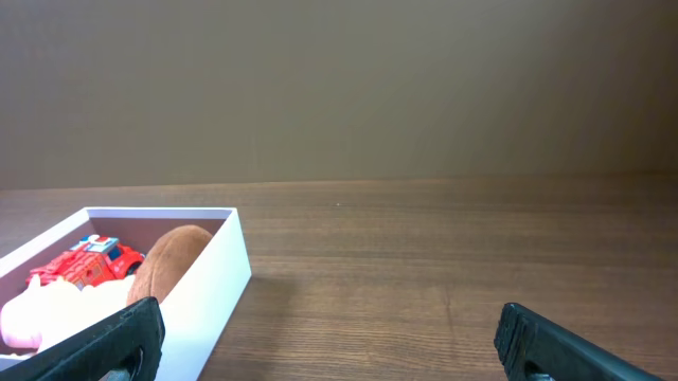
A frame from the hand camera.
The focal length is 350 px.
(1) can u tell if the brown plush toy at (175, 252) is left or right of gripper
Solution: left
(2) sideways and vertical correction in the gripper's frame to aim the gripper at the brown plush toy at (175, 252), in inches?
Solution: 5.8in to the left, 4.3in down
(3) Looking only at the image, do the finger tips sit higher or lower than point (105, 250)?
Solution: lower
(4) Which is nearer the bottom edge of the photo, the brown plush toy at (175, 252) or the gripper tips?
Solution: the gripper tips
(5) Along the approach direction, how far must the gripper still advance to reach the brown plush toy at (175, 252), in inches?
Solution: about 7.3in
